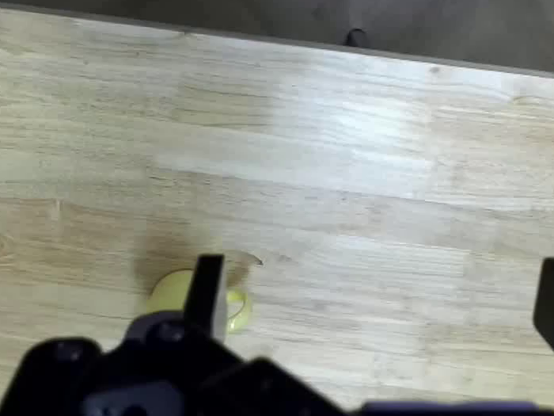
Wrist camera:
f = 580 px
I'd like the distance from the camera to the surface at x=65, y=133. Report lengths in centimeters.
Roughly 58.2 cm from the viewpoint.
Compared with the surface at x=543, y=328, is the surface at x=275, y=129 farther from the camera? (Y/N)
Y
What's the distance from my viewpoint to the surface at x=546, y=166, in centimeters?
Depth: 57.5 cm.
For this image, determine the depth of the surface at x=457, y=238. Report lengths in centimeters.
Roughly 61.7 cm from the viewpoint.
Camera distance of the surface at x=427, y=106, in centimeters?
55.3 cm, roughly.
Say whether the surface at x=483, y=98 is located less than 29 cm from the camera that shot this. (Y/N)
N
